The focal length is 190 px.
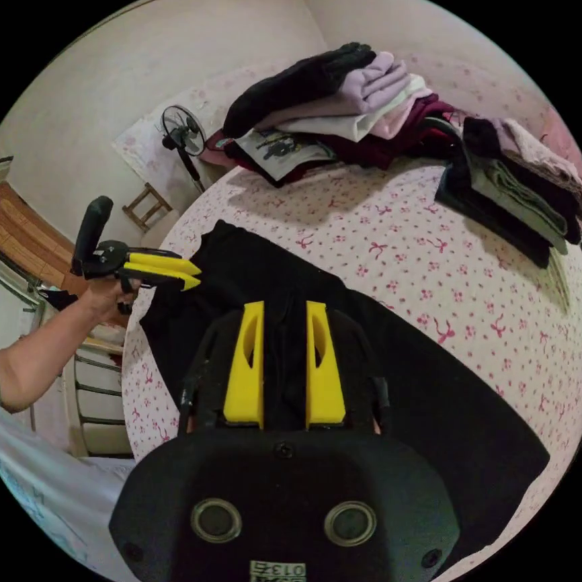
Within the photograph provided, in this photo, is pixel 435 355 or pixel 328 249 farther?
pixel 328 249

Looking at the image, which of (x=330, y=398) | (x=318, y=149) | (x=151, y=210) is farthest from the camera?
(x=151, y=210)

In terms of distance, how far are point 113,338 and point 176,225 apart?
0.601 m

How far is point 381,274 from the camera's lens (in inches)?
9.32

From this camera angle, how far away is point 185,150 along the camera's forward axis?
98.8cm

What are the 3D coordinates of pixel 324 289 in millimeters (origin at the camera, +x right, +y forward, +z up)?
(44, 243, 3)

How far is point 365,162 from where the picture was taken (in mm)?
325

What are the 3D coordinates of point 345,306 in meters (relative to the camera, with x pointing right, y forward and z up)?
(0.066, 0.223, -0.019)

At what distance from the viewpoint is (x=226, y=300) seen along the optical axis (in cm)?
28.5

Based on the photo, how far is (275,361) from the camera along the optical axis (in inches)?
8.39

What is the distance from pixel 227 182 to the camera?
1.771ft

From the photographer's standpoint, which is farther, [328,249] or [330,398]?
[328,249]

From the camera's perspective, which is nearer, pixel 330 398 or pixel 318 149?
pixel 330 398

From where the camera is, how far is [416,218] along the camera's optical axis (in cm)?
26.4

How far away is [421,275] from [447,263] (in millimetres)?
51

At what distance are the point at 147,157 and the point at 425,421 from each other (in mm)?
2042

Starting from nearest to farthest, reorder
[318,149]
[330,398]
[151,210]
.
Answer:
[330,398]
[318,149]
[151,210]

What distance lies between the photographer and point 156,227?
1.298m

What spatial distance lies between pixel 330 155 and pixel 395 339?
1.370 ft

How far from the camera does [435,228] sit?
24.3 centimetres

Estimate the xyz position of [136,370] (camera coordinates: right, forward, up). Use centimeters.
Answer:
(-32.0, 28.2, -16.0)

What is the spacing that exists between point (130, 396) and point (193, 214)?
51.1cm

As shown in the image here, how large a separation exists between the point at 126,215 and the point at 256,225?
5.443 feet
